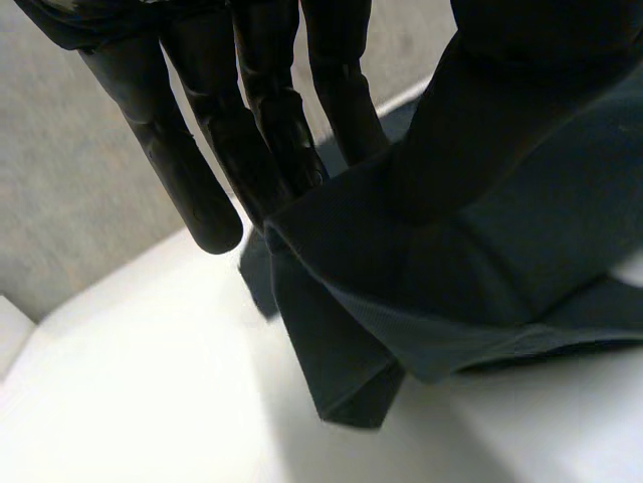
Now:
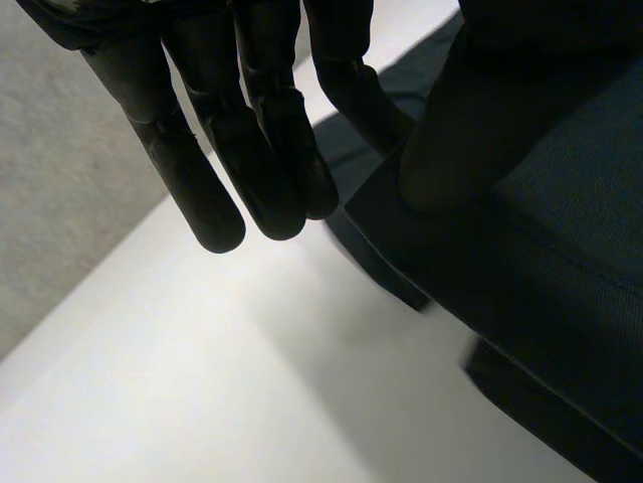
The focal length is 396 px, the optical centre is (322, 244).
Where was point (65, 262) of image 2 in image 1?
[142, 228]
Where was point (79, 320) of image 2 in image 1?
[140, 280]
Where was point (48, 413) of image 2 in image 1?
[95, 348]
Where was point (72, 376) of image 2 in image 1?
[122, 324]
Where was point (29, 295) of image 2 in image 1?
[106, 249]
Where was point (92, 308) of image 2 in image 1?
[154, 272]
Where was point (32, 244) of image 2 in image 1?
[120, 206]
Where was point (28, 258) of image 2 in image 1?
[114, 217]
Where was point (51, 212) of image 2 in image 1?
[143, 183]
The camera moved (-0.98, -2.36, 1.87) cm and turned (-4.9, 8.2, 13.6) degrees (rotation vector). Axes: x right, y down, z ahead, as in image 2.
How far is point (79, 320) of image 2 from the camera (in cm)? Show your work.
Same point in image 1: (140, 280)
Lens distortion: small
With the camera's turn undone = (140, 280) rotated by (4.9, -8.2, -13.6) degrees = (80, 299)
Parallax in y = 299 - 320 = -21 px
Pixels from centre = 299 - 244 = 55 px
Depth = (focal length * move down - pixels from centre * move ahead) / parallax = (396 * (-2.36) - 55 * 1.87) / (-21) = (-934.56 - 102.85) / (-21) = -1037.41 / (-21) = 49.4 cm
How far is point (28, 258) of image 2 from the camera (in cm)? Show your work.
Same point in image 1: (114, 217)
Lens distortion: small
With the camera's turn undone = (114, 217) rotated by (4.9, -8.2, -13.6) degrees = (30, 241)
Parallax in y = 241 - 258 = -17 px
Pixels from centre = 241 - 244 = -3 px
Depth = (focal length * move down - pixels from centre * move ahead) / parallax = (396 * (-2.36) - (-3) * 1.87) / (-17) = (-934.56 - (-5.61)) / (-17) = -928.95 / (-17) = 54.6 cm
